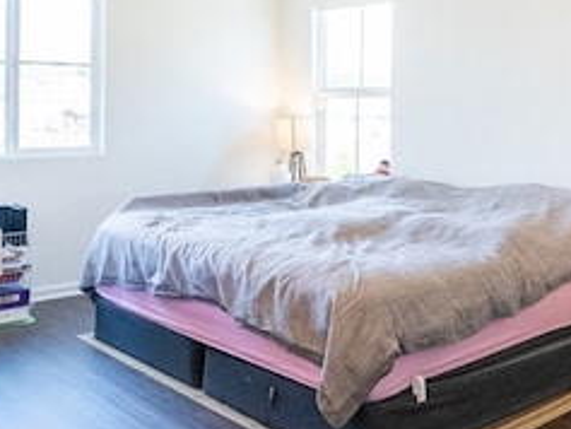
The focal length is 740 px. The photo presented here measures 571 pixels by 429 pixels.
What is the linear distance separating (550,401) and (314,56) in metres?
3.14

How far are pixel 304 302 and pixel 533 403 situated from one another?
3.90 feet

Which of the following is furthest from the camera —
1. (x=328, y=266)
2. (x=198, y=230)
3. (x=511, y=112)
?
(x=511, y=112)

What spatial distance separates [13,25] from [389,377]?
10.6 ft

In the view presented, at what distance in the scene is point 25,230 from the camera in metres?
4.32

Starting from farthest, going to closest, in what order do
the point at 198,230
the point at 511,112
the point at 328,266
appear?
1. the point at 511,112
2. the point at 198,230
3. the point at 328,266

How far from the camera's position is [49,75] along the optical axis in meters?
4.67

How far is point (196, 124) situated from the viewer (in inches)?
214

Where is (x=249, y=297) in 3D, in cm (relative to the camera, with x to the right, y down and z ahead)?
(-15, 31, 291)

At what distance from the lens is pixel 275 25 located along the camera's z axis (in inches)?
230

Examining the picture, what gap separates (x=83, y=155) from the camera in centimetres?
486

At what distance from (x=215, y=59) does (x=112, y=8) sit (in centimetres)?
95

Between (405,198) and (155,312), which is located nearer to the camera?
(155,312)

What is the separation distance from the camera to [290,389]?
2865mm

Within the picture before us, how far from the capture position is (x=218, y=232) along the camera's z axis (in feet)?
11.2

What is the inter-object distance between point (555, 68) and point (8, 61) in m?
3.27

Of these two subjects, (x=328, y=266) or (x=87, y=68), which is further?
(x=87, y=68)

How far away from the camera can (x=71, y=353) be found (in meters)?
3.74

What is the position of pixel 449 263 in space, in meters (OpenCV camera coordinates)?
(0.61, 0.17, 3.02)

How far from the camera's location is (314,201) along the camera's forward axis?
14.9 ft

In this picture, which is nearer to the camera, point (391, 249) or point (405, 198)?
point (391, 249)

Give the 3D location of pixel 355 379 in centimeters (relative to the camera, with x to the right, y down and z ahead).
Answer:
(21, 52, 256)

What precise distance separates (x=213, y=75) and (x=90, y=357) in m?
2.55
